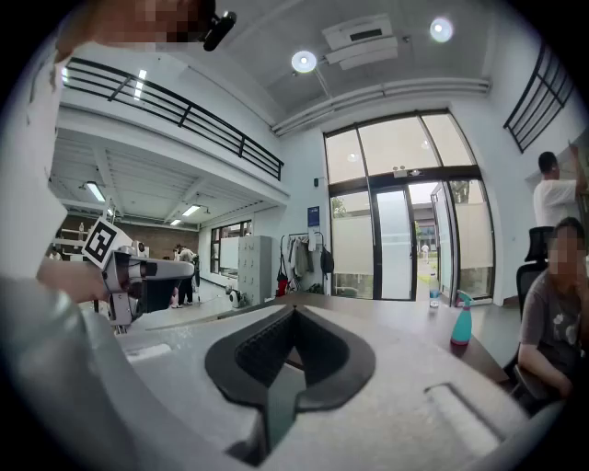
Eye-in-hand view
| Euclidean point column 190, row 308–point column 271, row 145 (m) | 4.64 |
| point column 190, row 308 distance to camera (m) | 2.66 |
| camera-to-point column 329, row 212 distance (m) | 3.04 |
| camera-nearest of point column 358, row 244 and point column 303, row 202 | point column 358, row 244 |
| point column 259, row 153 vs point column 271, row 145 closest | point column 259, row 153 |
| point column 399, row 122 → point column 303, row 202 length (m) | 3.13 |
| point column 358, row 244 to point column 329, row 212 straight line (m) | 0.92 |
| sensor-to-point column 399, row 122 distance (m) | 2.30 |
